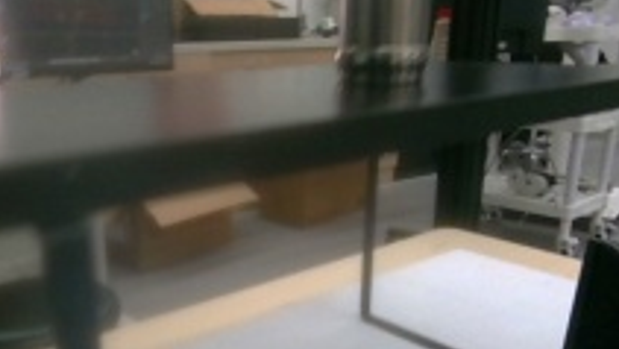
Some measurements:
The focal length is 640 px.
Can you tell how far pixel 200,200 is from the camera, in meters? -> I'd estimate 2.382 meters.
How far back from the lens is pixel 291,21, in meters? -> Depth: 3.211 meters.
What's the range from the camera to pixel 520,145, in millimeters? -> Roughly 3478 millimeters.
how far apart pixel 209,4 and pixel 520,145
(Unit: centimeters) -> Estimated: 170.3 centimeters.
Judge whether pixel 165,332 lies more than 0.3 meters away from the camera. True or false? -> true
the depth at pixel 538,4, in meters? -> 2.407 meters.
